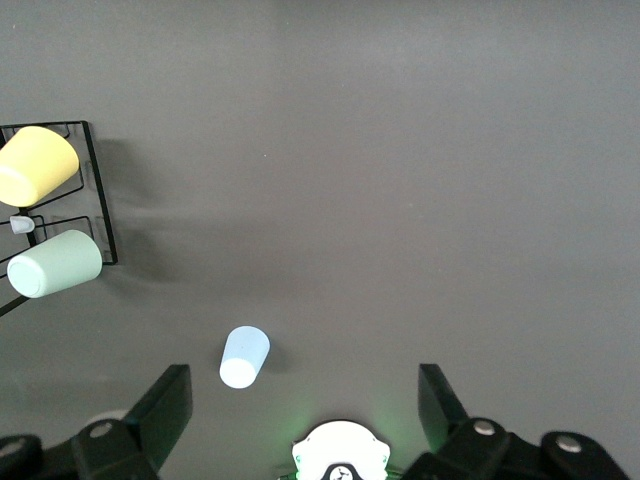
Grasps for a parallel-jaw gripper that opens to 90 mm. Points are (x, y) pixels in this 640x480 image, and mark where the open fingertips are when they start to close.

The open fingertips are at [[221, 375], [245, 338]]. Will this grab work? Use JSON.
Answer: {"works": true}

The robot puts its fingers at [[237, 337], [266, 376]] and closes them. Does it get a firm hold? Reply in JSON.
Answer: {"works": true}

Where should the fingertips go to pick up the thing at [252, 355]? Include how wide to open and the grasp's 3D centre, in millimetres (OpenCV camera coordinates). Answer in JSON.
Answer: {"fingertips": [[218, 353], [266, 368]], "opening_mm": 82, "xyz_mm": [-131, 195, 632]}

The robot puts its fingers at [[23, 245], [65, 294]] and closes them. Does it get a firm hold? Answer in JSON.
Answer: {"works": true}

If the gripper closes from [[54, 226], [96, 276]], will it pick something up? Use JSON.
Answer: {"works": false, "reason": "misses"}

